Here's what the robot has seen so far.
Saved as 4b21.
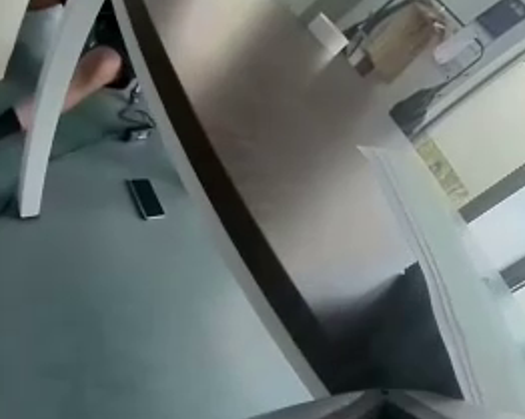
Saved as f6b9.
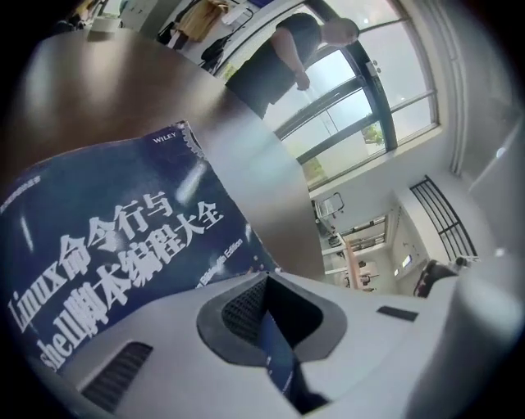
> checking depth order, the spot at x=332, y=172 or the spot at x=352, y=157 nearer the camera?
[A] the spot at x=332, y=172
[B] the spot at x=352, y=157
[B] the spot at x=352, y=157
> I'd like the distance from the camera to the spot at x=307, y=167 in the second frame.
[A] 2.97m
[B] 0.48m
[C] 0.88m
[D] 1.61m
[A] 2.97m
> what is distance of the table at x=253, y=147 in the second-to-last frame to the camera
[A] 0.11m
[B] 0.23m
[B] 0.23m
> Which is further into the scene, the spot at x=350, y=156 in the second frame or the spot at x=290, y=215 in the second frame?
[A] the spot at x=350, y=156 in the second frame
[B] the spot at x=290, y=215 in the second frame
[A] the spot at x=350, y=156 in the second frame
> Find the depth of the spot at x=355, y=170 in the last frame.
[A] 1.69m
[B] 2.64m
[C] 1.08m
[B] 2.64m
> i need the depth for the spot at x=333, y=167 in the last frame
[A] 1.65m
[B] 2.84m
[B] 2.84m
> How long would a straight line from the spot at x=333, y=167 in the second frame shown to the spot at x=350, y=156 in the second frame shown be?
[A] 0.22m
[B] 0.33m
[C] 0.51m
[C] 0.51m
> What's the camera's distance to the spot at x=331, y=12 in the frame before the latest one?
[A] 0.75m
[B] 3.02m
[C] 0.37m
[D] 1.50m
[B] 3.02m
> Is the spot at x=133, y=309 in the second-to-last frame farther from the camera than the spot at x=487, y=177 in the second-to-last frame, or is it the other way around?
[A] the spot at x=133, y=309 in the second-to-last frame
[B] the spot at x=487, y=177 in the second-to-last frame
[B] the spot at x=487, y=177 in the second-to-last frame
